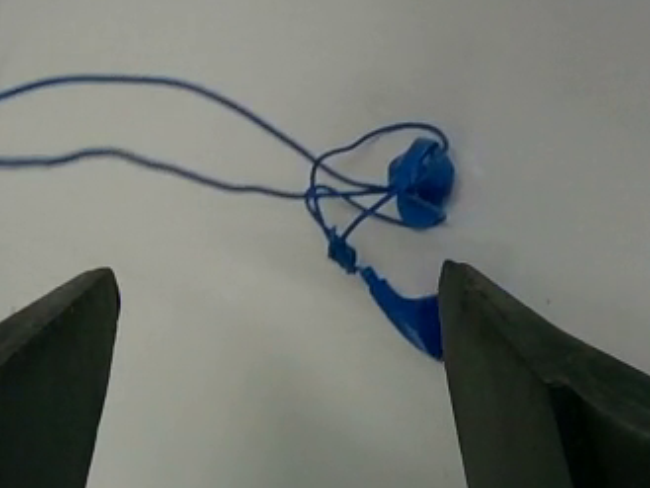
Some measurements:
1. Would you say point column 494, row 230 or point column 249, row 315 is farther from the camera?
point column 249, row 315
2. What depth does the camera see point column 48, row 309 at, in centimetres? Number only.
12.1
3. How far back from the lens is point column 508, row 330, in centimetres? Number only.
11.0
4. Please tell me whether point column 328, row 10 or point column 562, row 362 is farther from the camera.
point column 328, row 10
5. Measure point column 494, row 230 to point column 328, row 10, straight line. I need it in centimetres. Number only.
7.9
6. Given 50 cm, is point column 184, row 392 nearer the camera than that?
yep
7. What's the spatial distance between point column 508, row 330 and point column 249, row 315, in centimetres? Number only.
13.0
